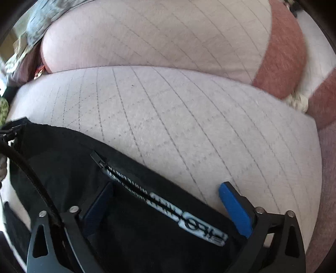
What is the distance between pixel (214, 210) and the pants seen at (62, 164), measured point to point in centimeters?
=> approx. 15.6 cm
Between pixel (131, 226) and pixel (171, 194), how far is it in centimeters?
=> approx. 4.2 cm
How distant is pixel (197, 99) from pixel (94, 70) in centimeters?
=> approx. 20.5 cm
